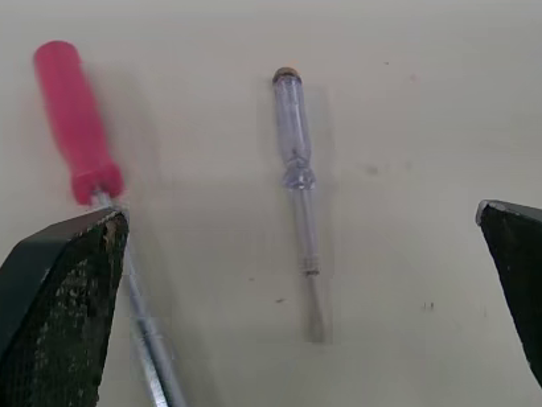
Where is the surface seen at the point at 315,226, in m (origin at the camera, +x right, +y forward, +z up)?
(0.016, 0.188, -0.008)

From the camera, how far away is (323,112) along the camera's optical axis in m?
0.232

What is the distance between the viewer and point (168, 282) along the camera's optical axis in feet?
0.554

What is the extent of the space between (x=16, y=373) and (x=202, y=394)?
92mm

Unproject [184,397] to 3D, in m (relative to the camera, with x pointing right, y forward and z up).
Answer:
(-0.024, 0.144, -0.053)

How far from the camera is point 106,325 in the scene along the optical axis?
0.296ft

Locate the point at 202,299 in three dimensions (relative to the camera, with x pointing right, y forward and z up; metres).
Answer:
(-0.022, 0.166, -0.030)

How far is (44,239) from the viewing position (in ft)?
0.253

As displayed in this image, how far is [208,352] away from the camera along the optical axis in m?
0.155

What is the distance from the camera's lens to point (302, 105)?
0.234 m

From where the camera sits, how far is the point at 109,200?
186 millimetres

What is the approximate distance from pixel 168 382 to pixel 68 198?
8.1cm

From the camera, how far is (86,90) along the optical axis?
0.203 metres

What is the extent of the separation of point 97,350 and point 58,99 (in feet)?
0.475

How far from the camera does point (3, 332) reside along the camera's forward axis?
61 millimetres

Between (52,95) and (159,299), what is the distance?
0.100m
